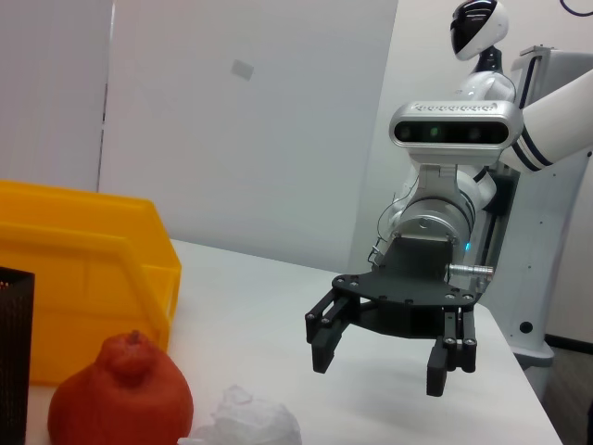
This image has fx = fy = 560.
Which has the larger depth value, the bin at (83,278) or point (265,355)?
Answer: point (265,355)
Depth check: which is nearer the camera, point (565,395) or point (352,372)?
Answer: point (352,372)
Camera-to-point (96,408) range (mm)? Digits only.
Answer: 309
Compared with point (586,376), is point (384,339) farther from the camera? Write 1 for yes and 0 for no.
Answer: 0
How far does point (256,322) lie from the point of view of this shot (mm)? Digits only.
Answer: 598
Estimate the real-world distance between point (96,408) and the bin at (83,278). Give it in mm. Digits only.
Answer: 114
